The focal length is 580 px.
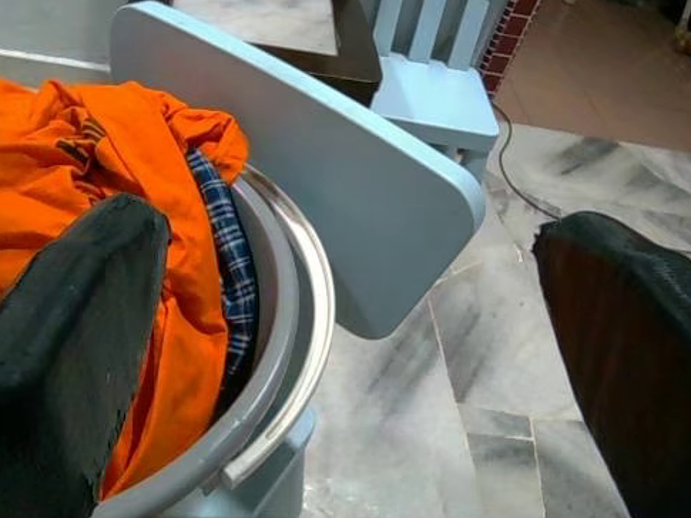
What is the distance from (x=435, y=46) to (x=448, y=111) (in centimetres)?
22.1

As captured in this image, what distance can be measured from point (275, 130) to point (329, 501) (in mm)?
630

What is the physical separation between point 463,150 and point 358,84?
14.59 inches

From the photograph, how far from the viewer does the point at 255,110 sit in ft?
1.568

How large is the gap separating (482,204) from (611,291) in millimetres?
362

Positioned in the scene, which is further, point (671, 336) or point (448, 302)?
point (448, 302)

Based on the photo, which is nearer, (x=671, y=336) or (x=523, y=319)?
(x=671, y=336)

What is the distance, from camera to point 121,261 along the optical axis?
0.076 m

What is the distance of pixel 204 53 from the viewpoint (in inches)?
18.78

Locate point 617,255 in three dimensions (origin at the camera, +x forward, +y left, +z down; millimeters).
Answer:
(82, -37, -1)

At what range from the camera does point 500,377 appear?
1121 millimetres

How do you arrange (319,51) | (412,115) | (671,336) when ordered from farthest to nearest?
(412,115) > (319,51) > (671,336)

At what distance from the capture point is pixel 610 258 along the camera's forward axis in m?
0.082

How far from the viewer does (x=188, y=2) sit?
3.020ft

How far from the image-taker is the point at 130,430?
353 millimetres

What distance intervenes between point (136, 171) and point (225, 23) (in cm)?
59.3

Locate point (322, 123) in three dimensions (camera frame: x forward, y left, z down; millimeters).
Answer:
(453, 19, -109)

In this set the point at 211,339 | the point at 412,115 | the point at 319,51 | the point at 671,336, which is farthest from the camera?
the point at 412,115

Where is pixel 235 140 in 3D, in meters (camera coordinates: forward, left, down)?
(0.455, 0.089, -0.096)

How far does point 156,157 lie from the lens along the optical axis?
418 millimetres

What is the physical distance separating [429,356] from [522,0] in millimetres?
790

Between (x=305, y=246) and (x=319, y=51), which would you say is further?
(x=319, y=51)

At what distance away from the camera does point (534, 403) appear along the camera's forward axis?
1.101 metres
